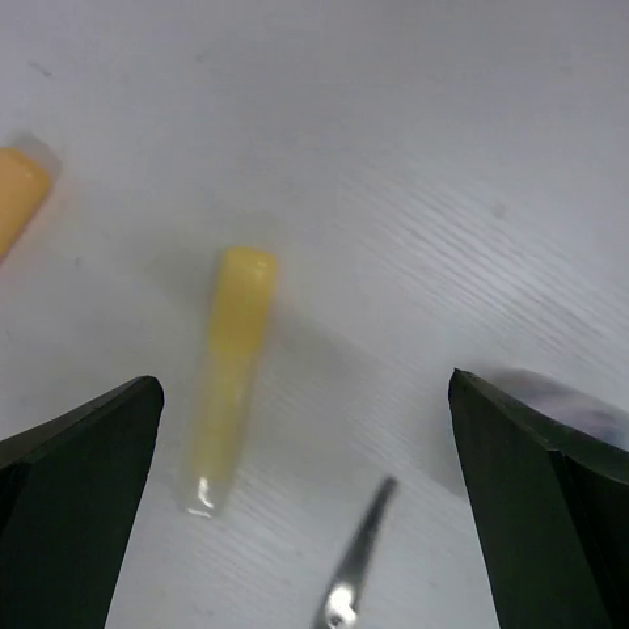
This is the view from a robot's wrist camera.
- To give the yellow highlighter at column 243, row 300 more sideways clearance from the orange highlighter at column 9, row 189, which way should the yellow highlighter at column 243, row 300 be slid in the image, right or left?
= right
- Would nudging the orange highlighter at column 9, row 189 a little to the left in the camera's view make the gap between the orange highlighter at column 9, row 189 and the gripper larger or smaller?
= larger
